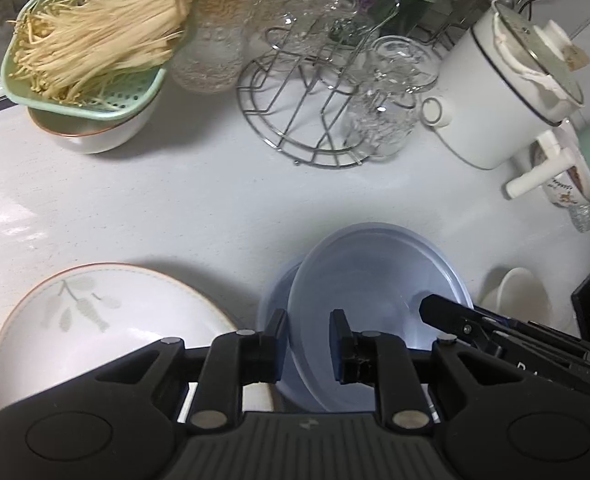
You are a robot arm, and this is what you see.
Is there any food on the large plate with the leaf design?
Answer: No, it looks empty.
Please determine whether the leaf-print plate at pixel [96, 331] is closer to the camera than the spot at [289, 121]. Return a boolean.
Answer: True
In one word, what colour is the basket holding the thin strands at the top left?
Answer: Green
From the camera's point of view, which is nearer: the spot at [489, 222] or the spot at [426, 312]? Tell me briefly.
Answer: I'd say the spot at [426, 312].
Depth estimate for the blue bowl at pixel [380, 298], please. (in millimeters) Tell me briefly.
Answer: Looks like 207 millimeters.
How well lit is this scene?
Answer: It is evenly lit with soft light and only gentle shadows.
